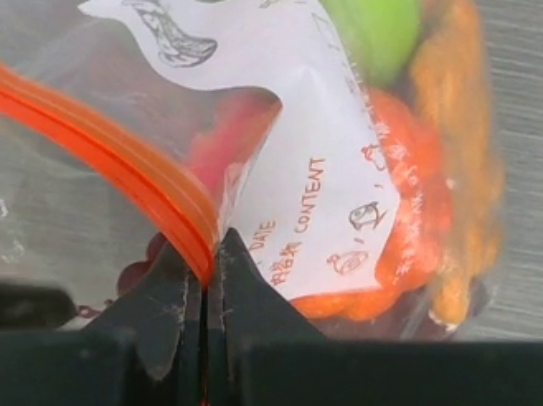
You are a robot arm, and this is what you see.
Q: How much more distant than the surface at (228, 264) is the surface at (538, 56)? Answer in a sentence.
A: The range offset of the surface at (538, 56) beyond the surface at (228, 264) is 0.248 metres.
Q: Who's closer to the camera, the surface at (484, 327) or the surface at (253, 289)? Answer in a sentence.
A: When the surface at (484, 327) and the surface at (253, 289) are compared by distance to the camera, the closer is the surface at (253, 289).
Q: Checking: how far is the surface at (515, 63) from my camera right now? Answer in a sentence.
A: The camera sees the surface at (515, 63) at a depth of 0.359 metres.
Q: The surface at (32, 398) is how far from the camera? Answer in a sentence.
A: From the lens, the surface at (32, 398) is about 0.033 metres away.
